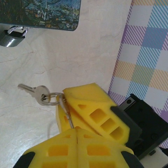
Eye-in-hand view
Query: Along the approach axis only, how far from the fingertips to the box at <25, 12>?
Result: That'd be 10.5 cm.
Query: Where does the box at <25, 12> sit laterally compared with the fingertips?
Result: Best guess: 5.7 cm to the left.
